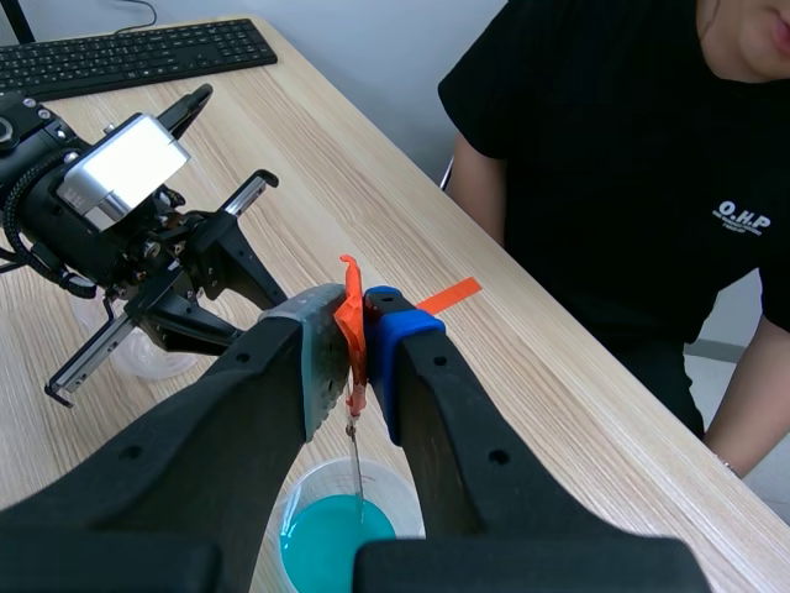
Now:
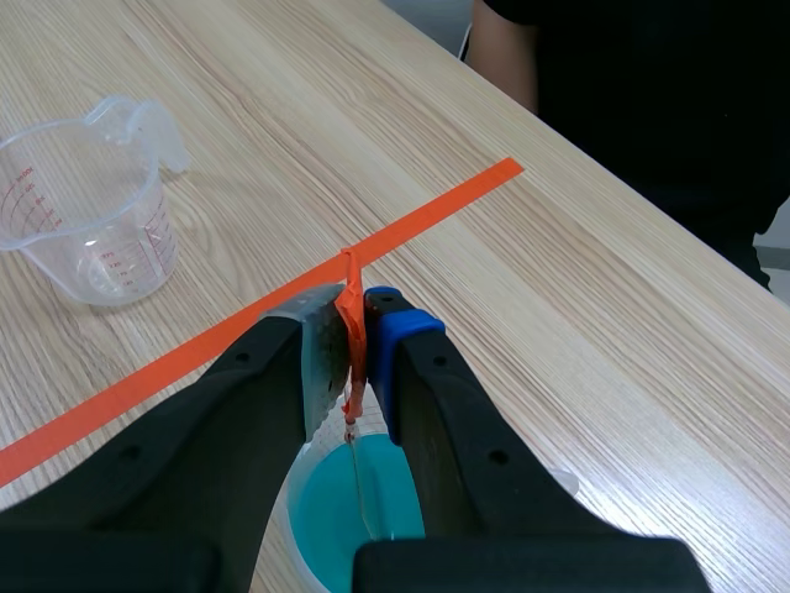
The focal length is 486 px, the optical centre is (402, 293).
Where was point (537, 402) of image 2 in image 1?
hidden
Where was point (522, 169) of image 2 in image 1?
[480, 288]
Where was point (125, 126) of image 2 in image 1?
hidden
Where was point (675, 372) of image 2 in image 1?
[578, 463]
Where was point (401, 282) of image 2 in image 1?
hidden
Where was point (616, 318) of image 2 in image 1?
[538, 416]
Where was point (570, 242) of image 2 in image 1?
[510, 352]
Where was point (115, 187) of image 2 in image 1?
hidden
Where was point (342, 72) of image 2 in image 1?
[346, 194]
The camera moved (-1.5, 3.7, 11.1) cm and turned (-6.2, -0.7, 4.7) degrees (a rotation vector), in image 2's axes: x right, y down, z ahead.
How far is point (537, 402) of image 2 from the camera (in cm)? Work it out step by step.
Same point in image 1: hidden, so can't triangulate
Depth by eye ≈ 30.9 cm
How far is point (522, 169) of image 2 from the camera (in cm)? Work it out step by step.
Same point in image 1: (480, 288)
Lens distortion: small
With the camera's turn undone = (480, 288) rotated by (6.2, 0.7, -4.7) degrees = (484, 228)
Shift in y = 228 - 169 = 59 px
Pixels from centre = 228 - 293 = -65 px
Depth = (focal length × move down - pixels from centre × move ahead) / shift = (486 × 3.7 - (-65) × 11.1) / 59 = (1798.2 - (-721.5)) / 59 = 2519.7 / 59 = 42.7 cm
